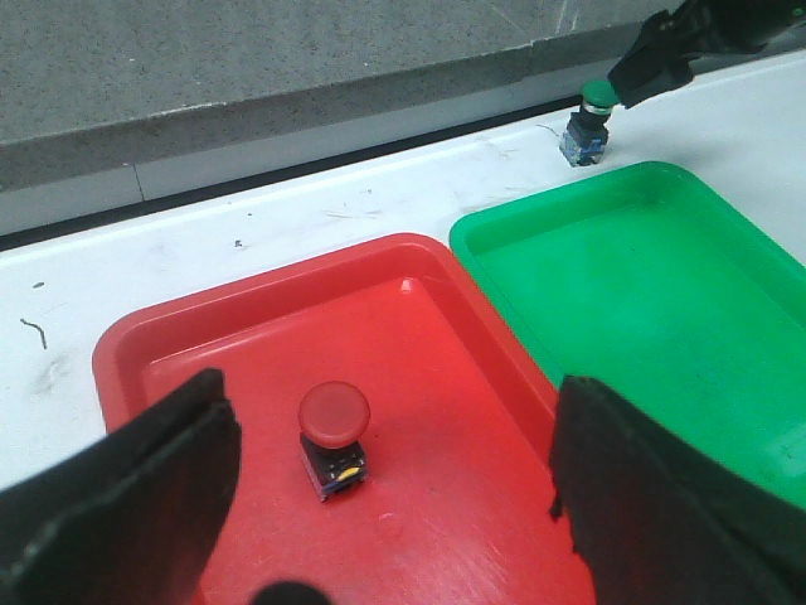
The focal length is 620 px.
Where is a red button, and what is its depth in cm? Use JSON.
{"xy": [334, 410], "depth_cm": 32.7}
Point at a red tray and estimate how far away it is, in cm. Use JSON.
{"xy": [446, 523], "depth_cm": 36.7}
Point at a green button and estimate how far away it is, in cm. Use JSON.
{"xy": [600, 93], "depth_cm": 57.3}
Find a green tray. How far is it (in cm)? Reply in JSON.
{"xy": [631, 280], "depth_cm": 51.6}
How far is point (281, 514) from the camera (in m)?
0.363
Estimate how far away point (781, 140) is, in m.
0.682
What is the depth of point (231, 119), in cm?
48.7
